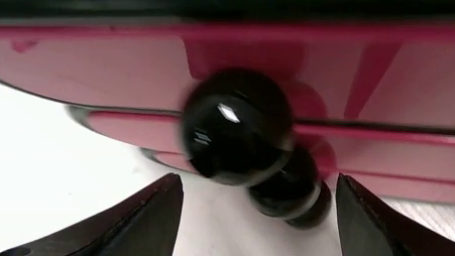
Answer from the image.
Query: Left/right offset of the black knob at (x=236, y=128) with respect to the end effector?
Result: 0.3 cm left
